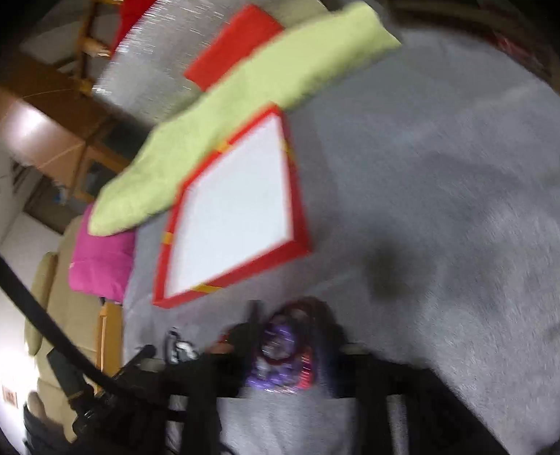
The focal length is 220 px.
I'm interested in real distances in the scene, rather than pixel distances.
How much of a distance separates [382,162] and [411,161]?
0.027m

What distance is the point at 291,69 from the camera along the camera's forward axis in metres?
0.304

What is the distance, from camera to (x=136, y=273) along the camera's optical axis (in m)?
0.502

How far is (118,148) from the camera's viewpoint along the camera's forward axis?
2.651 ft

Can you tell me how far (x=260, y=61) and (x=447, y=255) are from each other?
1.458 feet

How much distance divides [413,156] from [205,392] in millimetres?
212

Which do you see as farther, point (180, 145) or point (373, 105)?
point (180, 145)

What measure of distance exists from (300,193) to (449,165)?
14.6 centimetres

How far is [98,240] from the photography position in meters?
0.541

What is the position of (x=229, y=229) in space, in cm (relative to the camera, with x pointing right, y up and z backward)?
(-6.3, -0.2, -27.2)

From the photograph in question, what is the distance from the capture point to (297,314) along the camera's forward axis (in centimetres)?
16.4

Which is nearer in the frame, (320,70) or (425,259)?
(425,259)

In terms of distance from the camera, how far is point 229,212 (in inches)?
11.32

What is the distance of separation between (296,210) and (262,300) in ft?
0.282

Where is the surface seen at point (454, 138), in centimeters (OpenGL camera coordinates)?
(15.3, 8.4, -14.1)

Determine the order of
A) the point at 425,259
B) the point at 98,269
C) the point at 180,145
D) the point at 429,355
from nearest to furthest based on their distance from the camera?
the point at 429,355, the point at 425,259, the point at 180,145, the point at 98,269

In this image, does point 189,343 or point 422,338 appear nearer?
point 422,338

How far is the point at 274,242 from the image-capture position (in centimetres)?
21.4

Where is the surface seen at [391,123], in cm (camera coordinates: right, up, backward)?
(11.6, 11.3, -19.6)

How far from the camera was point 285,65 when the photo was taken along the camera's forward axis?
31.1cm

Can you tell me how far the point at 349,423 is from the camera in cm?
9.9

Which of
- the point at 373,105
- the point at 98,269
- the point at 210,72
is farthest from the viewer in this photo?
the point at 210,72

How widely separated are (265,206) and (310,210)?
0.059 metres
